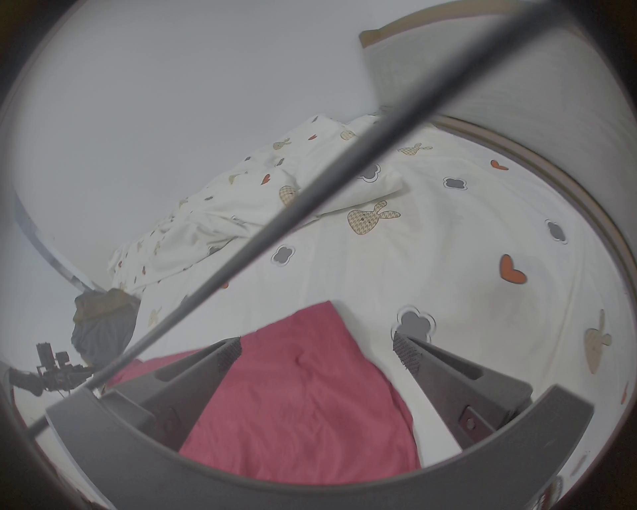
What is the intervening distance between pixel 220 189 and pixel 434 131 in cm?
76.0

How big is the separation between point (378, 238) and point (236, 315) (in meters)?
0.254

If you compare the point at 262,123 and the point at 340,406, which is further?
the point at 262,123

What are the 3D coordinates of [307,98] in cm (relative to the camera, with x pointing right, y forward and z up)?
(-4.8, 59.8, 69.6)

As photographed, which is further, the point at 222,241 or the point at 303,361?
the point at 222,241

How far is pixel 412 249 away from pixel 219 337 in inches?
12.60

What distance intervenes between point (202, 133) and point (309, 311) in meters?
0.888

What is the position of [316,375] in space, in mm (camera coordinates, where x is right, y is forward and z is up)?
(-2, 156, -125)

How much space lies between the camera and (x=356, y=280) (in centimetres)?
21.5

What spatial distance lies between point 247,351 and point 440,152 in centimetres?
53.7

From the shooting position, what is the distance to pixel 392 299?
18.3 centimetres

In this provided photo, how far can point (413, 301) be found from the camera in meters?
0.171

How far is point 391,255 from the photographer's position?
21.6 centimetres

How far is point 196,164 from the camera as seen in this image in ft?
2.181

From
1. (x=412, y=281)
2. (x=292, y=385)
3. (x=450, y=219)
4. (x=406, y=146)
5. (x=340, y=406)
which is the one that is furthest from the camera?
(x=406, y=146)

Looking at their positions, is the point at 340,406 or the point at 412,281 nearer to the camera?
the point at 340,406

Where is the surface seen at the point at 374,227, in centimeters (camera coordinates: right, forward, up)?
(8.6, 25.5, 4.3)

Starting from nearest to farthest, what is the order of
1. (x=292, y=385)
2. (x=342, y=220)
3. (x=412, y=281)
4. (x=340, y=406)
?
1. (x=340, y=406)
2. (x=292, y=385)
3. (x=412, y=281)
4. (x=342, y=220)

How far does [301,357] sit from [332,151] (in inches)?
14.84

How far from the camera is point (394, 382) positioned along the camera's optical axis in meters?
0.132

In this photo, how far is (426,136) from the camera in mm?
379

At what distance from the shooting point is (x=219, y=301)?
0.293m

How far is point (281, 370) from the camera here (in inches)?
6.72
